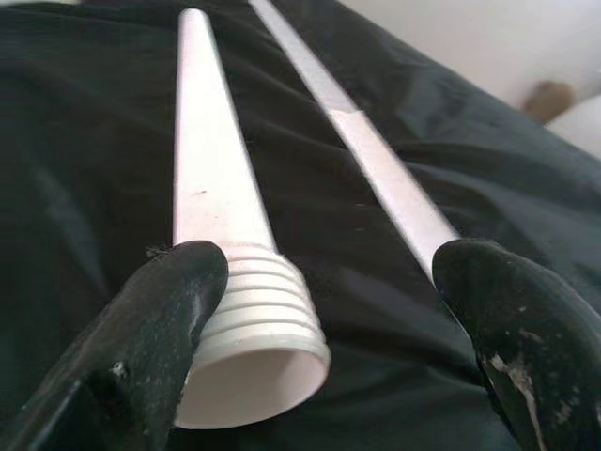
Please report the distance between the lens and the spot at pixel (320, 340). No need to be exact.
10 cm.
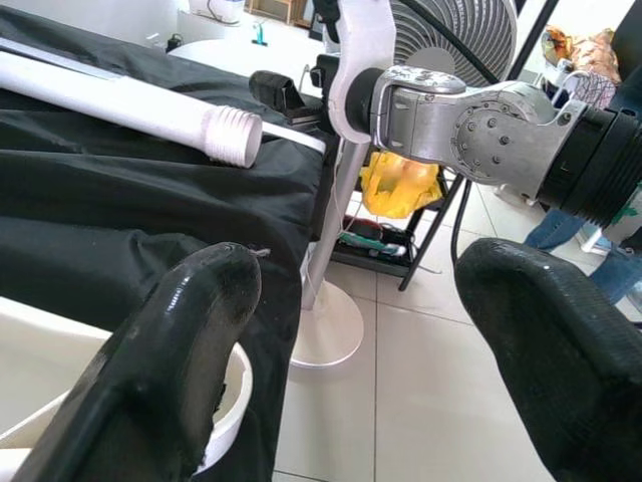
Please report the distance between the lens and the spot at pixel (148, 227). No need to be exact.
25 cm.
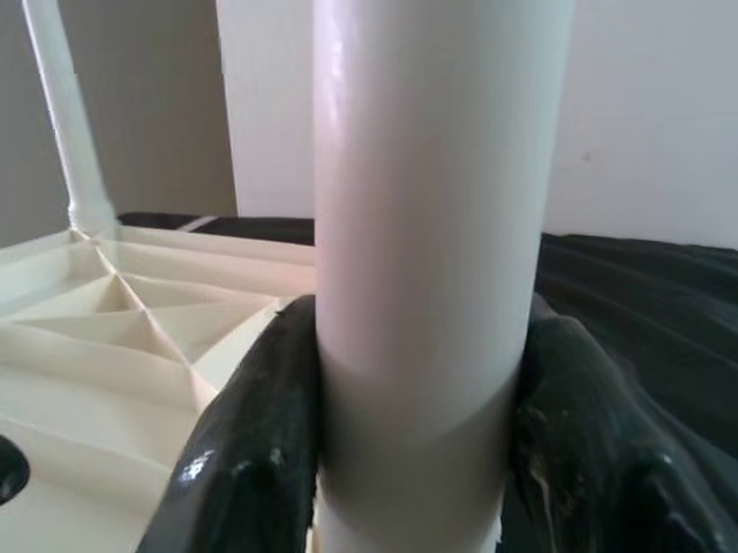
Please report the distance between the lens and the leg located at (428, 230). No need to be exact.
6 cm.
